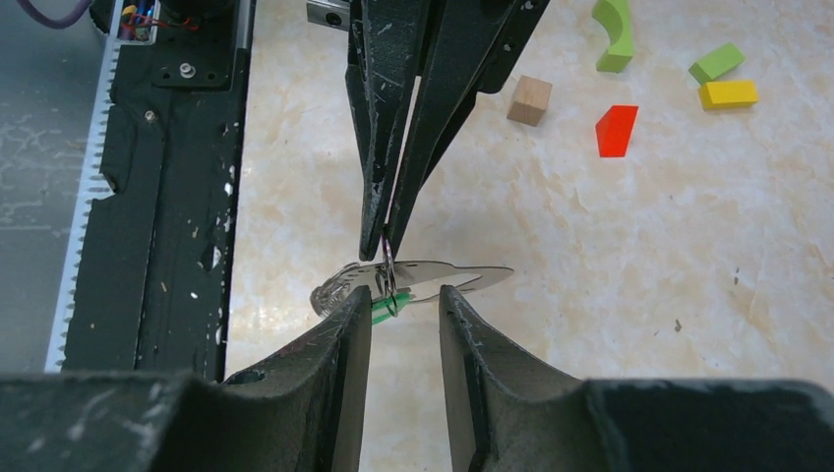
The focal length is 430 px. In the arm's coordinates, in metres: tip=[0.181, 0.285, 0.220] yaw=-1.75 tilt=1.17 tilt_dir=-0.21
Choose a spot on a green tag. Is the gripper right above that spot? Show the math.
Green tag: pixel (383, 311)
Going straight down, the gripper lands at: (388, 338)
Error right in the picture ≈ -0.008 m
Error up in the picture ≈ -0.002 m
Picture right, in the arm's axes = (cos(yaw), sin(yaw)) = (cos(-1.75), sin(-1.75)) = (-0.178, -0.984)
Picture up, in the arm's axes = (-sin(yaw), cos(yaw)) = (0.984, -0.178)
Move = error right · picture right + error up · picture up = -0.008 · (-0.178, -0.984) + (-0.002) · (0.984, -0.178) = (-0.001, 0.008) m
Target = tip + move = (0.181, 0.285) + (-0.001, 0.008) = (0.180, 0.293) m
Distance to move = √((-0.001)² + 0.008²) = 0.008 m
Lined up (within 0.02 m)? 0.008 < 0.02, so yes
